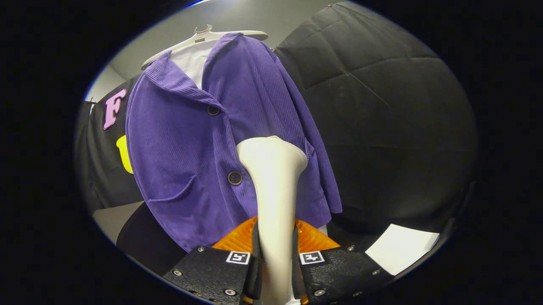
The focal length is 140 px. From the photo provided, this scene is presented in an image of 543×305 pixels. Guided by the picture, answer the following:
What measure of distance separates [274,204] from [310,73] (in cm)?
81.8

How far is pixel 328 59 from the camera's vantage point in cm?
48.4

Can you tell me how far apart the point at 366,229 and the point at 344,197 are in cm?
27.6

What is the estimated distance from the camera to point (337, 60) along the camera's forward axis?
17.33 inches

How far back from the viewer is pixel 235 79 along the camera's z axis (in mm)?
197

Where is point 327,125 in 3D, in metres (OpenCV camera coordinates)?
(0.270, -0.197, 0.670)

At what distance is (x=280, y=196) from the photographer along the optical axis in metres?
0.118

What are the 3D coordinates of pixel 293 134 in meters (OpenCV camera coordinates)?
(0.031, -0.045, 0.231)

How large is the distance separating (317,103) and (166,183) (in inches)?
29.72

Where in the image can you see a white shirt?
(193,63)

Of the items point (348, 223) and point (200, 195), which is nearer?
point (200, 195)

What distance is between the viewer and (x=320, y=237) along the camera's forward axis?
89mm

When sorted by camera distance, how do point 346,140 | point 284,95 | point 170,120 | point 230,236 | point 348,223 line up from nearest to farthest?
point 230,236 → point 170,120 → point 284,95 → point 346,140 → point 348,223

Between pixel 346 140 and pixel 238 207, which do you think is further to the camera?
pixel 346 140

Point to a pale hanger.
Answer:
[203,37]

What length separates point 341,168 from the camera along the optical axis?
658 mm

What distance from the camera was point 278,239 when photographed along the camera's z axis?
3.71 inches

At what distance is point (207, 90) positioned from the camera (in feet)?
0.622

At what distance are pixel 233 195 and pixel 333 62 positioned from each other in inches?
28.95
